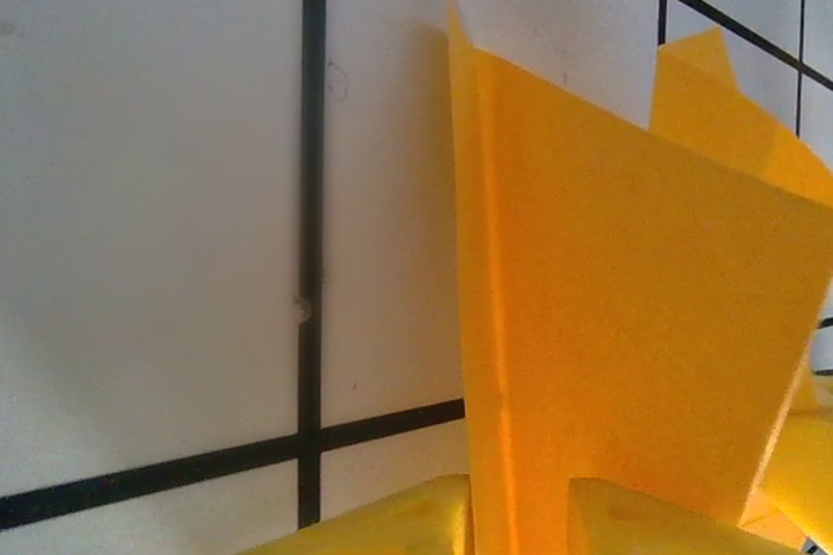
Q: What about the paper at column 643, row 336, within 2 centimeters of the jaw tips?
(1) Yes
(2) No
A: 2
